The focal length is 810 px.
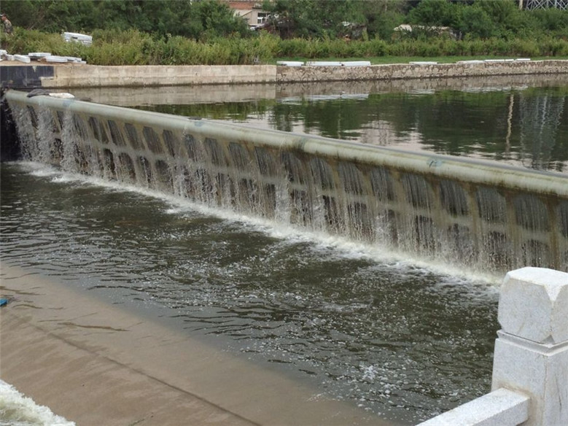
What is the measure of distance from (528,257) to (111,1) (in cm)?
3226

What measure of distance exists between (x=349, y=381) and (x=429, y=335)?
1.41 metres

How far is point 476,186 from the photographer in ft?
32.8

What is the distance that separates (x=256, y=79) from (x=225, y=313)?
25.6m

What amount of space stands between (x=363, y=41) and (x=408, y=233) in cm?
3687

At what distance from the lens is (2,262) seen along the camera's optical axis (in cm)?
1069

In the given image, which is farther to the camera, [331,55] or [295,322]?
[331,55]

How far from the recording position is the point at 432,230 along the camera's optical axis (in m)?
10.7

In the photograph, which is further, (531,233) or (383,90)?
(383,90)

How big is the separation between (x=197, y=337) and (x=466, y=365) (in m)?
2.65

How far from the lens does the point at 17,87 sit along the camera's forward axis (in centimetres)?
2072

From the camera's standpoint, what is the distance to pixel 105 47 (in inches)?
1141

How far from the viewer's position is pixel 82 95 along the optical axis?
2457cm

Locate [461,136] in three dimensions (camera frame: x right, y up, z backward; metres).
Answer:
(4.00, 1.73, -18.17)

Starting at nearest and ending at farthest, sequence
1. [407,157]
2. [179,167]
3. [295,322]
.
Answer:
1. [295,322]
2. [407,157]
3. [179,167]

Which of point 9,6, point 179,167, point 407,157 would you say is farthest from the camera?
point 9,6

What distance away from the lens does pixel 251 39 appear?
3641 cm

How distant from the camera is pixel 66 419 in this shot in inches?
257

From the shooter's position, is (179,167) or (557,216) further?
(179,167)

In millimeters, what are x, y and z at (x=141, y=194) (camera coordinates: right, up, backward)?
(-2689, 352, -15290)

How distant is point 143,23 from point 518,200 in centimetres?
3086

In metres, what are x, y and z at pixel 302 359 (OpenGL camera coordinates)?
(0.18, -1.38, -7.64)

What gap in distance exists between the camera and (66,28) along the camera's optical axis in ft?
121
